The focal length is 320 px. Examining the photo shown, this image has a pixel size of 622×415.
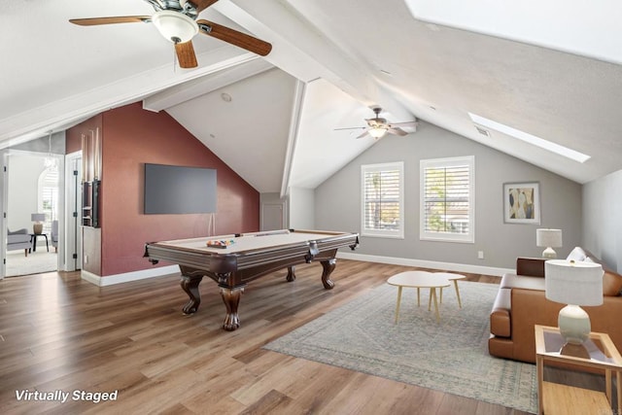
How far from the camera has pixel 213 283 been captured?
205 inches

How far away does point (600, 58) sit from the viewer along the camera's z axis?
1198mm

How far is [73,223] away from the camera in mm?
6090

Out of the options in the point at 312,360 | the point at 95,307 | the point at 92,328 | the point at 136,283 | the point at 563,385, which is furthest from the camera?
the point at 136,283

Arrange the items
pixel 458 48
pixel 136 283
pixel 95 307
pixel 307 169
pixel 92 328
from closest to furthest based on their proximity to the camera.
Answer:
pixel 458 48 < pixel 92 328 < pixel 95 307 < pixel 136 283 < pixel 307 169

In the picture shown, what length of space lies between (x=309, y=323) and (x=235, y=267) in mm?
1050

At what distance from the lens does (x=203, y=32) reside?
2328 mm

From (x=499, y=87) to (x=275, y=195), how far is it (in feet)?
18.8

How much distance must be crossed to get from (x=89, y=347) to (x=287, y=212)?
471 cm

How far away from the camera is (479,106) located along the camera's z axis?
2844 mm

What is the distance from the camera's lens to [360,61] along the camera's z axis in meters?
3.35

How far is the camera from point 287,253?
3.60m

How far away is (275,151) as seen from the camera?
235 inches

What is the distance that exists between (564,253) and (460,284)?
1.81 metres

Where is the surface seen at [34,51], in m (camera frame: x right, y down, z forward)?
(-2.16, -1.21, 2.52)

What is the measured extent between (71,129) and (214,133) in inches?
103

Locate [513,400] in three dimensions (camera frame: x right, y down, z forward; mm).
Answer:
(1271, 1213, 2029)

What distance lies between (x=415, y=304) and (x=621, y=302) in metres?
2.02

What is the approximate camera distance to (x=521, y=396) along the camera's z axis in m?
2.08

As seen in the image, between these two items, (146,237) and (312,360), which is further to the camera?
(146,237)

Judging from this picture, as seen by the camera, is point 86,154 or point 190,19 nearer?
point 190,19

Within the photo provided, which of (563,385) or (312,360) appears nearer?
(563,385)

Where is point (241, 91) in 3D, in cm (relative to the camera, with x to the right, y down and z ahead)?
(-105, -174, 487)
